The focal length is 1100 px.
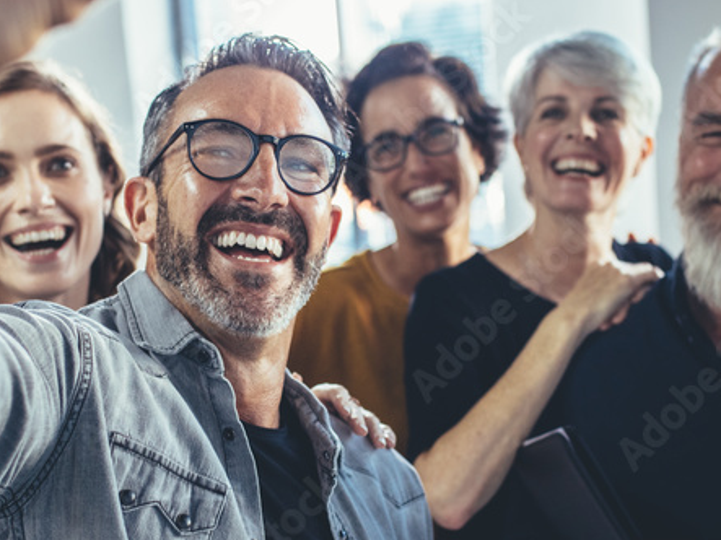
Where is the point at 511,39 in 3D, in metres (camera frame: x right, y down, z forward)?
(0.43, -0.65, 3.21)

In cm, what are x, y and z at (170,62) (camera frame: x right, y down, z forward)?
(-87, -94, 509)

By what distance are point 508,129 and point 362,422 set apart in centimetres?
121

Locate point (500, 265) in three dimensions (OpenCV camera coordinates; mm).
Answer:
(235, -5, 1872)

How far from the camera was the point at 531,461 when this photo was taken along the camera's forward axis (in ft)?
4.77

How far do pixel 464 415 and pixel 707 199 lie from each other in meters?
0.49

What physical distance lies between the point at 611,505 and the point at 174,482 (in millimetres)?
586

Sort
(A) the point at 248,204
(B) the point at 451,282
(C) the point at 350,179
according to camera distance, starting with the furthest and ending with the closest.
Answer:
1. (C) the point at 350,179
2. (B) the point at 451,282
3. (A) the point at 248,204

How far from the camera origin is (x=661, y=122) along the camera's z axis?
2.90 m

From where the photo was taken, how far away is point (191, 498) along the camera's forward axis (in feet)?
3.43

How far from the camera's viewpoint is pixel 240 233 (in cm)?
120

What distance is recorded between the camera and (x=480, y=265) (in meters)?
1.86

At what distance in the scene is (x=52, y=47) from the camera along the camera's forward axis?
4.99 m

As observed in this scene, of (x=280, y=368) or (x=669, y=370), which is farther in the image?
(x=669, y=370)

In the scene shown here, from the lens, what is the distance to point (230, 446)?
3.70 feet

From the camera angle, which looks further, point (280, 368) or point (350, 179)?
point (350, 179)

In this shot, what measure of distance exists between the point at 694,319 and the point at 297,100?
2.36ft

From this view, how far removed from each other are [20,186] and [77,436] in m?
0.83

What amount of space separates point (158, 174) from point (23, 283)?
1.64 feet

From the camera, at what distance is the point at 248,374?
4.05 feet

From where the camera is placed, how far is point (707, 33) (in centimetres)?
270

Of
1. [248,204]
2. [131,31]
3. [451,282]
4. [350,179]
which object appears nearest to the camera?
[248,204]

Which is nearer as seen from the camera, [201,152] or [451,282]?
[201,152]
